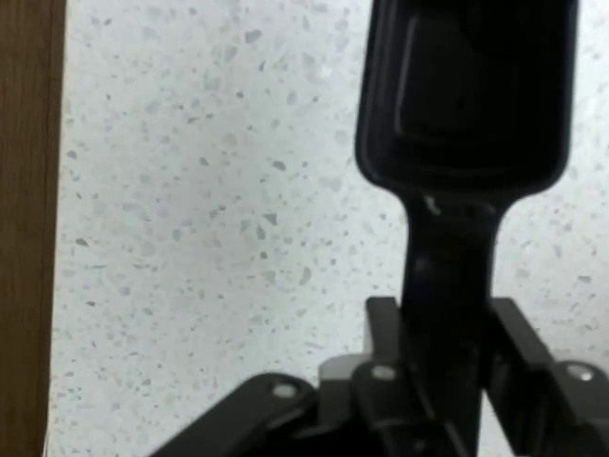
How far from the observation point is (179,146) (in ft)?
0.705

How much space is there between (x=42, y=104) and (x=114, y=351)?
104.6 centimetres

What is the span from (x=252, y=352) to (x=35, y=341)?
3.910 ft

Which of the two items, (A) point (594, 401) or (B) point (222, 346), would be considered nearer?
(A) point (594, 401)

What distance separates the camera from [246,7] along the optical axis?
0.203 m

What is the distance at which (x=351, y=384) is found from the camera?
123 millimetres

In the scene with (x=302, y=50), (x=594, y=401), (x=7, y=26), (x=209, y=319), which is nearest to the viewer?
(x=594, y=401)

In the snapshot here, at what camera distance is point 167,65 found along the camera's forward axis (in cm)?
20.9

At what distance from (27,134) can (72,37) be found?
1.071 m

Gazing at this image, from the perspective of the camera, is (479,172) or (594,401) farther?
(479,172)

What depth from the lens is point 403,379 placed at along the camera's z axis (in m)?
0.123

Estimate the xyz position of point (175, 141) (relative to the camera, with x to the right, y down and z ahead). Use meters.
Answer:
(-0.040, -0.027, 0.215)

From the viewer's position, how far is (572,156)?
20.6cm

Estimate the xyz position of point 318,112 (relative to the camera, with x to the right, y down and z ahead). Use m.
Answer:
(0.004, -0.035, 0.209)

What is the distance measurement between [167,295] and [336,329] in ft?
0.189

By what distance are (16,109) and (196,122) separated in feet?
3.562

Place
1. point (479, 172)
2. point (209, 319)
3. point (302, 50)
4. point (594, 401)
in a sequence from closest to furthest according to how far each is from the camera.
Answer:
point (594, 401) < point (479, 172) < point (302, 50) < point (209, 319)

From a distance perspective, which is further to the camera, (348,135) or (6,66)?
(6,66)

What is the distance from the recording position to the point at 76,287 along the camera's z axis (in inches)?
9.07

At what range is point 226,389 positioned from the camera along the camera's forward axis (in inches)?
9.32

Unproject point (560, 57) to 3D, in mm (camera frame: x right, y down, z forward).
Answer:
(50, -33, 136)

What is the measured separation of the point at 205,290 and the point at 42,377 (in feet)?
4.011

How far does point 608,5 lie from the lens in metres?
0.195
